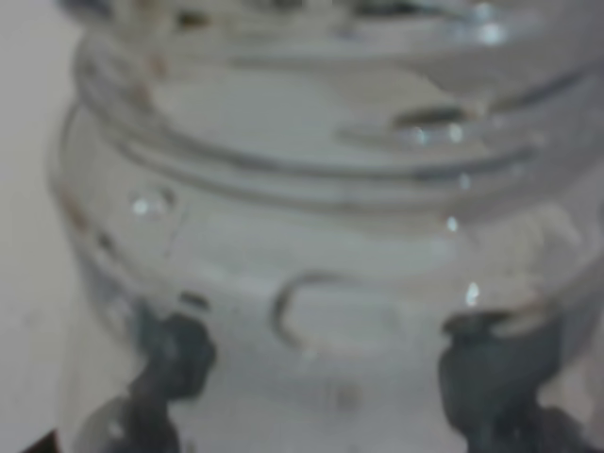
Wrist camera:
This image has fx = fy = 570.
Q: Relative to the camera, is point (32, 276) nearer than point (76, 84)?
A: Yep
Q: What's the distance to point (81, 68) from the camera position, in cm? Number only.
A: 26.2
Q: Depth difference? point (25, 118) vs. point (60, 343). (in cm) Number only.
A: 3.3
